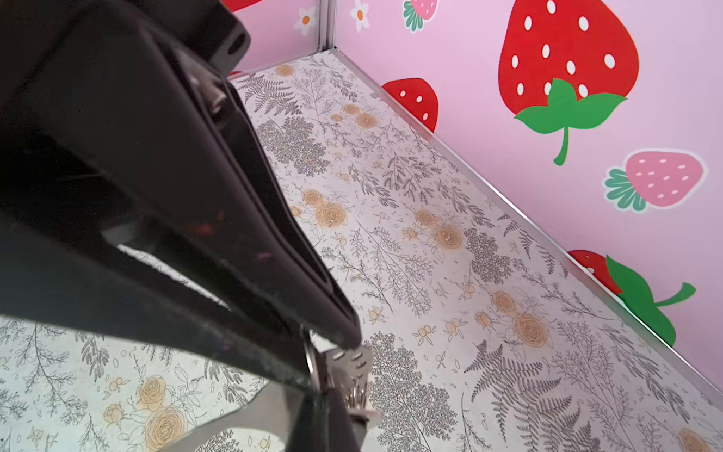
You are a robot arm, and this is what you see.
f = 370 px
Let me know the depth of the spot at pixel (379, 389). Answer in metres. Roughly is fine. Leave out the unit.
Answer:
0.42
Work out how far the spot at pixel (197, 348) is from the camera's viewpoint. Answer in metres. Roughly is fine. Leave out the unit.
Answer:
0.07
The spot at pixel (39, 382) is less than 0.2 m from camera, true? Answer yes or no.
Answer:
no
